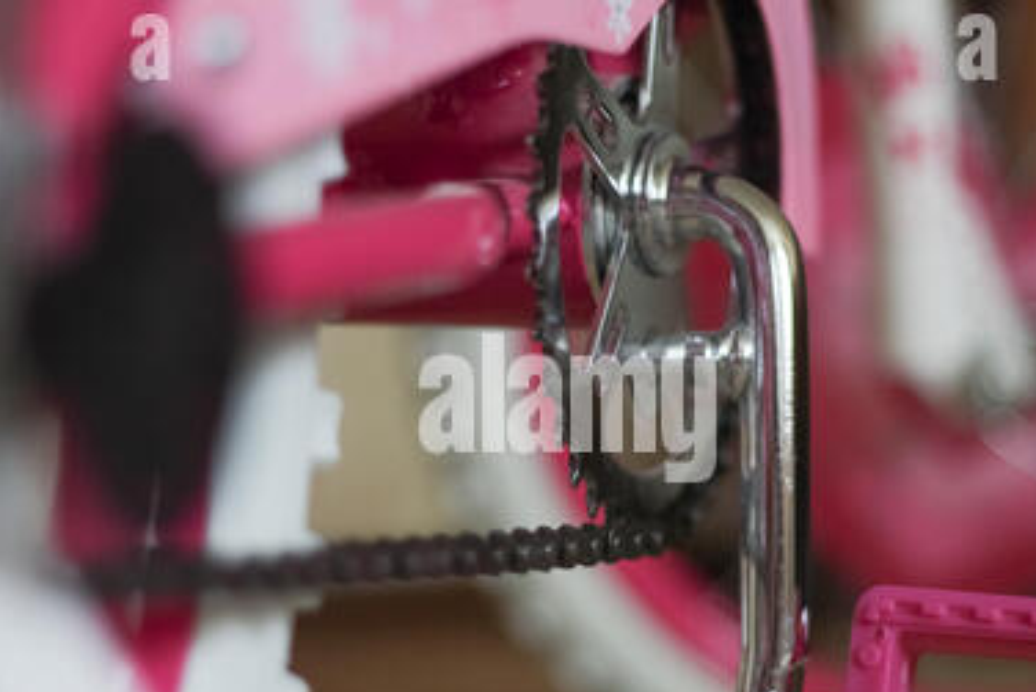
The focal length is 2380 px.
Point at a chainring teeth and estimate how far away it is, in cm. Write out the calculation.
Location: (552, 321)
Edge pixels: (546, 56), (629, 514)
Span in pixels = √((629 − 546)² + (514 − 56)²) = 465 px
Actual span ≈ 11.0 cm
Depth = focal length × actual span ÷ span in pixels = 2380 × 11.0 ÷ 465 = 56.3 cm
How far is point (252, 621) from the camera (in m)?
0.56
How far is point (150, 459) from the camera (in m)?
0.50
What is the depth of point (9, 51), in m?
0.46
